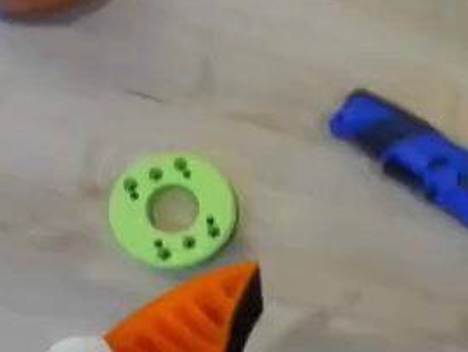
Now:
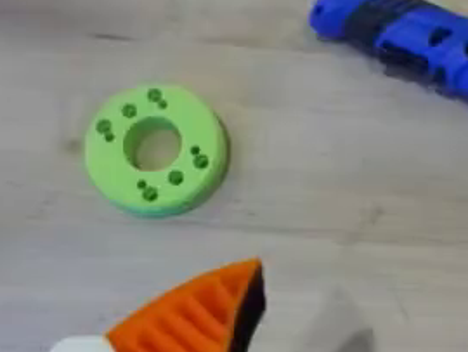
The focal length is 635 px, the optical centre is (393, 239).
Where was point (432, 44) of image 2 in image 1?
[430, 167]
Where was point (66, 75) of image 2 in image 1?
[99, 124]
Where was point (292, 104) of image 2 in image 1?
[298, 188]
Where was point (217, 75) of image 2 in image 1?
[237, 149]
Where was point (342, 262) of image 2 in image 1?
[318, 335]
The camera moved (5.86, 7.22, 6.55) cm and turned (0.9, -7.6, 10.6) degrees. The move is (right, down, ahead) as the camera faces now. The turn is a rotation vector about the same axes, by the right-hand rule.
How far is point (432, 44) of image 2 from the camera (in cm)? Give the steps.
Match in image 1: (430, 167)
Lens distortion: small
With the camera's turn undone = (430, 167) rotated by (-0.9, 7.6, -10.6) degrees = (502, 163)
Parallax in y = 163 − 44 = 119 px
Pixels from centre = 163 − 239 = -76 px
Depth = (focal length × move down − pixels from centre × move ahead) ÷ parallax = (635 × 7.22 − (-76) × 6.55) ÷ 119 = (4584.7 − (-497.8)) ÷ 119 = 5082.5 ÷ 119 = 42.7 cm
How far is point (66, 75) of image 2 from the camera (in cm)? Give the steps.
Match in image 1: (99, 124)
Lens distortion: small
With the camera's turn undone = (99, 124) rotated by (-0.9, 7.6, -10.6) degrees = (182, 185)
Parallax in x = 182 − 66 = 116 px
Pixels from centre = 182 − 393 = -211 px
Depth = (focal length × move right − pixels from centre × move ahead) ÷ parallax = (635 × 5.86 − (-211) × 6.55) ÷ 116 = (3721.1 − (-1382.05)) ÷ 116 = 5103.15 ÷ 116 = 44.0 cm
